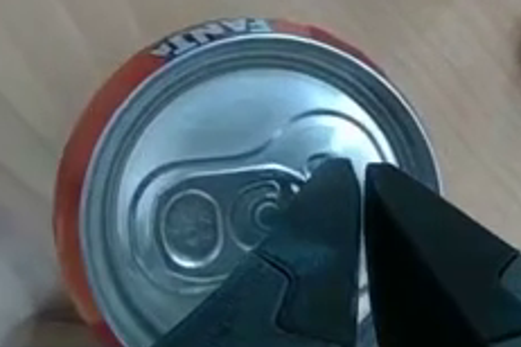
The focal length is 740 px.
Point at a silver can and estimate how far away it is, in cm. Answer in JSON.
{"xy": [251, 100], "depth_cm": 12.4}
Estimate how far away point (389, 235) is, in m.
0.086
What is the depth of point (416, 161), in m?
0.128
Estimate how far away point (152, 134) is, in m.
0.121
